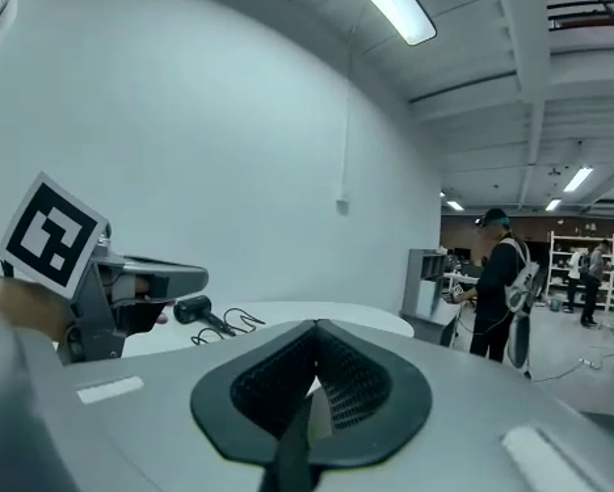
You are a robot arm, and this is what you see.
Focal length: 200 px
(1) Which is the more distant of the spot at pixel 278,172 and the hair dryer seen at 193,311?
Solution: the spot at pixel 278,172
(2) What's the distance from my viewpoint to the spot at pixel 462,348?
Solution: 205.0 cm
(3) what is distance of the spot at pixel 442,255 to the camera
Solution: 211.6 cm
(4) The spot at pixel 462,348 and the hair dryer seen at 193,311: distance?
Solution: 301.9 cm
(5) Could you figure out which of the spot at pixel 238,126 and the spot at pixel 438,301 is farther away?
Solution: the spot at pixel 438,301
(6) is the spot at pixel 193,228 further away than 30 cm from cam
Solution: yes
(7) Could you work out the distance between the spot at pixel 278,172 and the spot at pixel 193,228?
Solution: 46.0 cm
(8) i need the depth for the spot at pixel 277,210
Solution: 92.3 cm
